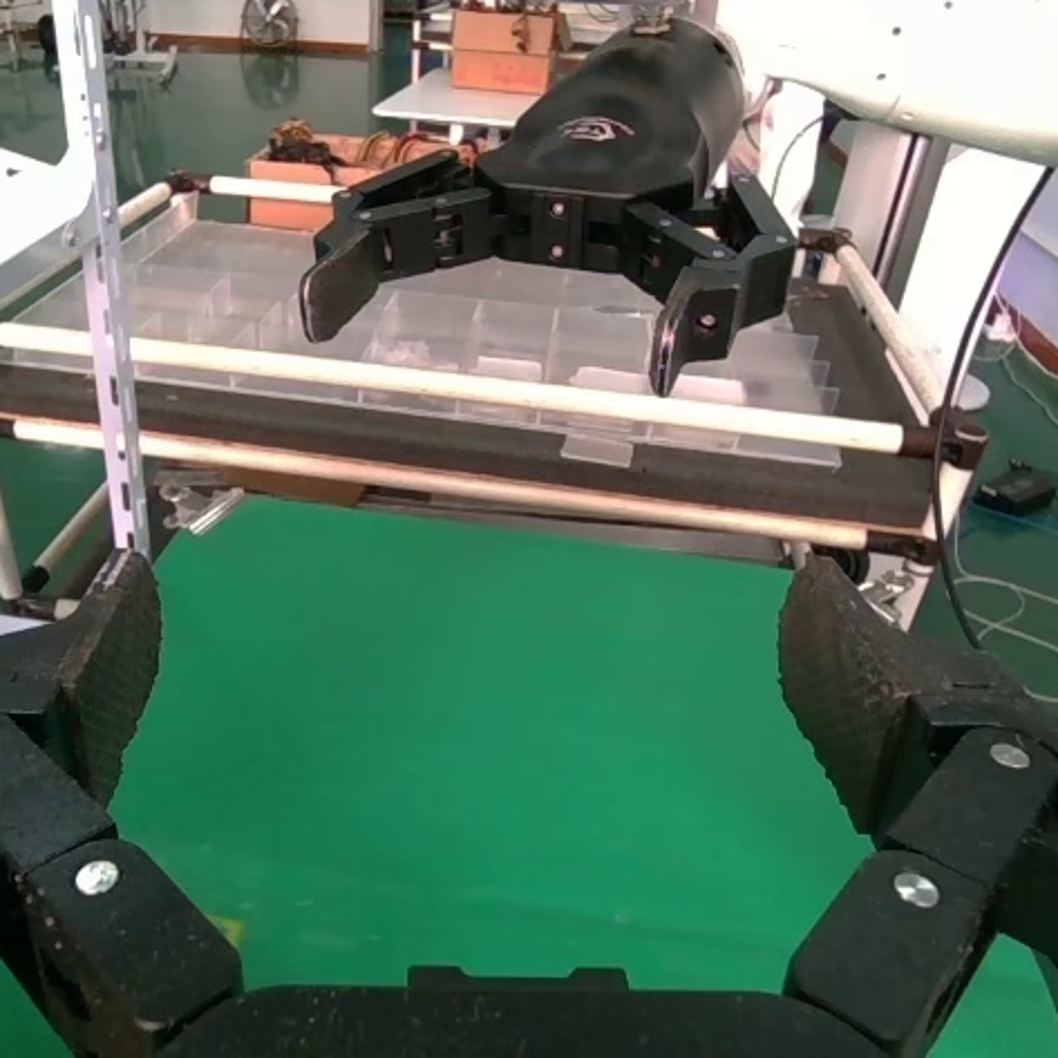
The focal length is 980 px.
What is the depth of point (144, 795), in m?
0.584
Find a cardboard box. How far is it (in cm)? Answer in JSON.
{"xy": [508, 45], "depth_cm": 353.8}
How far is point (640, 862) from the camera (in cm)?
56.9
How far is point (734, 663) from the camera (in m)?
0.718
